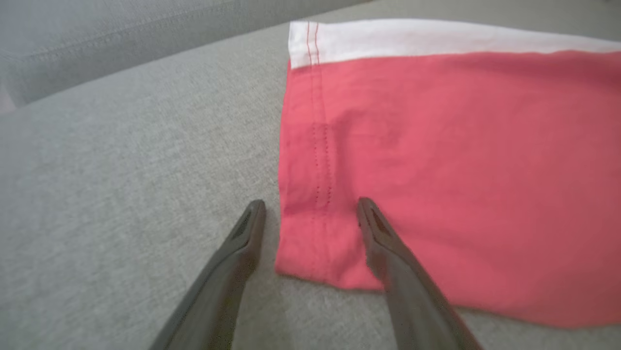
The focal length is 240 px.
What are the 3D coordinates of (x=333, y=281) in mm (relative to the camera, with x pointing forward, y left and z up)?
(89, -9, -36)

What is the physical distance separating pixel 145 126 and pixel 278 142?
0.08 metres

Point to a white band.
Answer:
(412, 39)

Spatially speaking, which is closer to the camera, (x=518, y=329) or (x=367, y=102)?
(x=518, y=329)

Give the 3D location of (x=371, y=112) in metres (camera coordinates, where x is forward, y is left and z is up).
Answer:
(0.125, -0.033, 0.039)

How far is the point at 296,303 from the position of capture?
88 millimetres

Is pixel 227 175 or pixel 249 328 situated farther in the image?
pixel 227 175

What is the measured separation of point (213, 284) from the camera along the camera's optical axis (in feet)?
0.21

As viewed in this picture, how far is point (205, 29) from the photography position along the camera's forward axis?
310mm

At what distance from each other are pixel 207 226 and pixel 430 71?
0.15 metres

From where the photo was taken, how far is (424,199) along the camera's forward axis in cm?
10.4

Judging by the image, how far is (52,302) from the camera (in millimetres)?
84

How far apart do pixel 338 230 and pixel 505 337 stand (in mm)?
74

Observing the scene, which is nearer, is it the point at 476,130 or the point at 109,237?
the point at 109,237

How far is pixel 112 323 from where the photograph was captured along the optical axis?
0.08 m

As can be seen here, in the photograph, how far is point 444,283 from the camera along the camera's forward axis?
0.09m

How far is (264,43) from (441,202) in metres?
0.17

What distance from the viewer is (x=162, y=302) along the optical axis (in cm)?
8.6

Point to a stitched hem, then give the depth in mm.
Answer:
[318, 160], 109 mm
